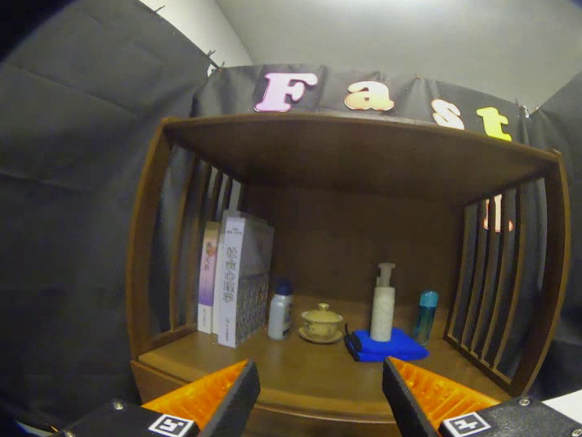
the dark wooden cabinet located at (353,164) z-depth (cm) = 41.4
the countertop located at (296,368) z distance from camera (cm) = 34.0
3D dist the countertop located at (296,368) to the pump bottle located at (382,303) (cm) = 22.4
farther from camera (the pump bottle located at (382,303) vs the spot at (278,370)) = pump bottle located at (382,303)
measured distance the dark wooden cabinet located at (353,164) to the spot at (423,244) (cm) = 29.1
